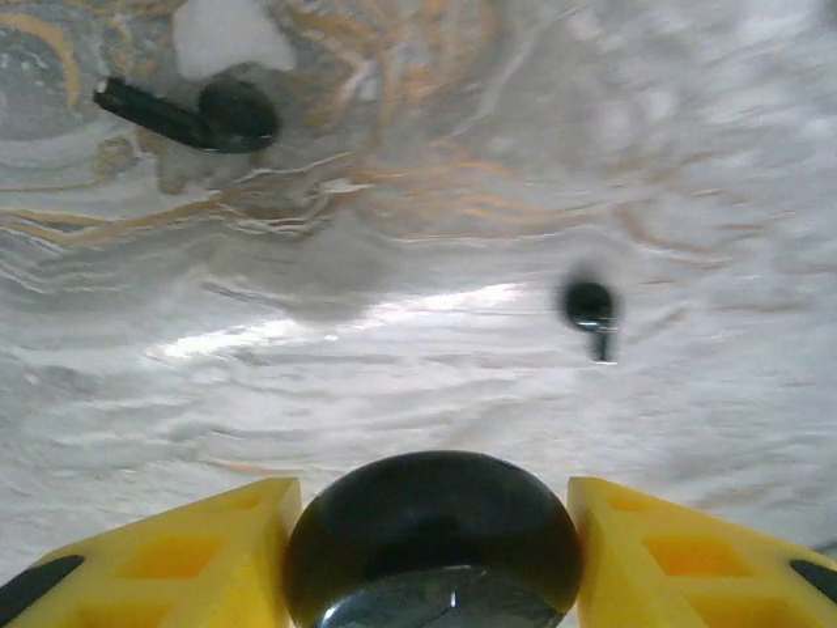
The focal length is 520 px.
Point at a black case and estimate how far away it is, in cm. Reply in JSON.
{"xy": [432, 543], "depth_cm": 6.6}
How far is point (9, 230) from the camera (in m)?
0.10
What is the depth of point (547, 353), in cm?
16.2
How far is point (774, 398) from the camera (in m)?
0.21
